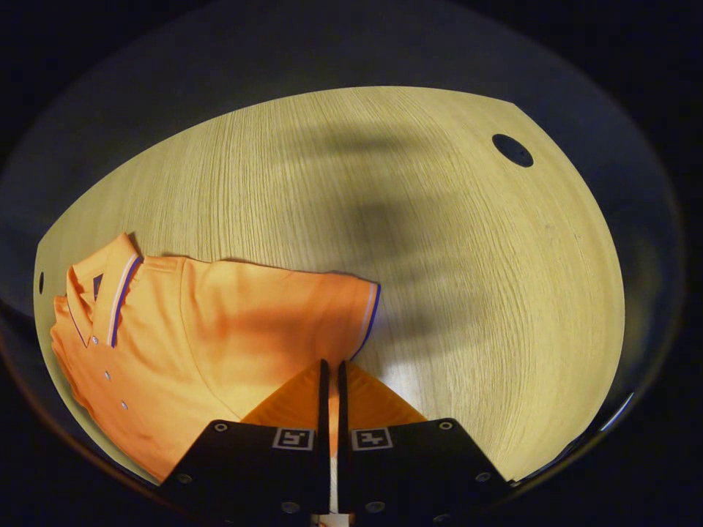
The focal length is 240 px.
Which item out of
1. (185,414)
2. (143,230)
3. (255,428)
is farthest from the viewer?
(143,230)

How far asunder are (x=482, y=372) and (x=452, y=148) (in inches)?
8.48

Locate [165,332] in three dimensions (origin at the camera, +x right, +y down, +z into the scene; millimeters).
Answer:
(-146, 62, 134)

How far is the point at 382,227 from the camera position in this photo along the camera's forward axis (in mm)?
160

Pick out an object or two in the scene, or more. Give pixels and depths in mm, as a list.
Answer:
- wooden table [313, 182]: 169 mm
- orange polo shirt [188, 344]: 134 mm

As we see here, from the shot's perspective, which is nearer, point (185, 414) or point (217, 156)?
point (185, 414)

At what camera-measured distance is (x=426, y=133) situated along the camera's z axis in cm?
18.4

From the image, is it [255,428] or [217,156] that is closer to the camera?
[255,428]

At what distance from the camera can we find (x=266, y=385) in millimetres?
128

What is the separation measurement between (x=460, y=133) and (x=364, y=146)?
0.357ft

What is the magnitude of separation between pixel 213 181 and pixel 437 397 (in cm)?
26.7

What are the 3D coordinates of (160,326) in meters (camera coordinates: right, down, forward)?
(-0.152, 0.057, 0.135)

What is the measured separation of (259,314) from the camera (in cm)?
14.4

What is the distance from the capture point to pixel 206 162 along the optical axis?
177 millimetres

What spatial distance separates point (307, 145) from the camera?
179mm

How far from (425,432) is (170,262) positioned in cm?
21.5

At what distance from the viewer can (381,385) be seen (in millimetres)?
109

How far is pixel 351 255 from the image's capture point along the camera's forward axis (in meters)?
0.16
